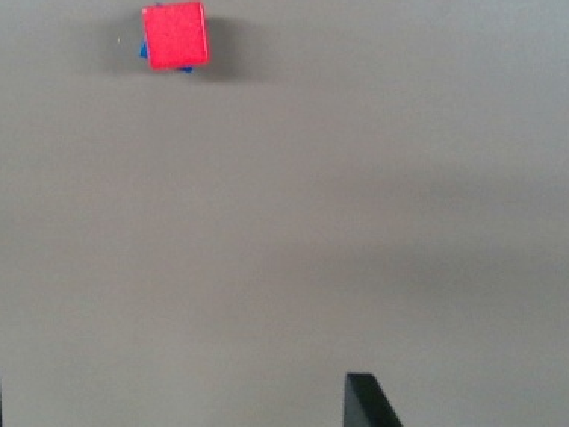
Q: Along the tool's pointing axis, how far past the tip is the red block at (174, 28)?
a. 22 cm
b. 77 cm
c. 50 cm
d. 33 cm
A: d.
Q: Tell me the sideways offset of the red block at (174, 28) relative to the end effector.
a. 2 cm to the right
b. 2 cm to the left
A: b.
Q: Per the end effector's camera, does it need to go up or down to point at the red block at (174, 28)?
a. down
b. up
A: b.
